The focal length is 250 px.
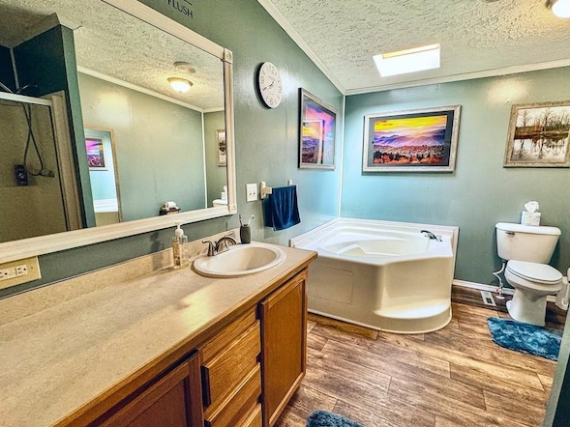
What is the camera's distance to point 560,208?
2.49 m

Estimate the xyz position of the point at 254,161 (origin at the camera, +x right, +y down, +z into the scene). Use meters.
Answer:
(-0.22, -0.37, 1.83)

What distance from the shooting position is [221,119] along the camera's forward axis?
60.1 inches

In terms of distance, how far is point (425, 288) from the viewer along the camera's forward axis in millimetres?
2302

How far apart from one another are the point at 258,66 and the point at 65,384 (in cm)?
189

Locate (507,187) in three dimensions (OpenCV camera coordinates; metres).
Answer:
(2.44, -0.28, 2.70)

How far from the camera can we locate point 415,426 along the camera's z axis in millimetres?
1343

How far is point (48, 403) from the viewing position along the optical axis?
0.51m

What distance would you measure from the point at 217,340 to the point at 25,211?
29.8 inches

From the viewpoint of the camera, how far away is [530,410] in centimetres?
142

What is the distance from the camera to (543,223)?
2.57 metres

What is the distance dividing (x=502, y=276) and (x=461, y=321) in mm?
1000

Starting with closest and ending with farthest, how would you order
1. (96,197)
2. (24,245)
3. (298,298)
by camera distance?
(24,245) < (96,197) < (298,298)

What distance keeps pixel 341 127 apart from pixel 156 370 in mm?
3360

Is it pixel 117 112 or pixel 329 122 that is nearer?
pixel 117 112

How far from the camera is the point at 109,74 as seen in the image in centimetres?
106

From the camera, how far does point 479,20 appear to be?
6.06ft

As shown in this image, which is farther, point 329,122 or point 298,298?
point 329,122

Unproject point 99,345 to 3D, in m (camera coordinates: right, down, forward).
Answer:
(-0.50, 0.36, 0.70)

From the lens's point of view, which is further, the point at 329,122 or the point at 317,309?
the point at 329,122

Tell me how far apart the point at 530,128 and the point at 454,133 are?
0.67 metres

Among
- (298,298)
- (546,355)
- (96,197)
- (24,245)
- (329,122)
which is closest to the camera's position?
(24,245)

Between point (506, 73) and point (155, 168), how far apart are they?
349cm
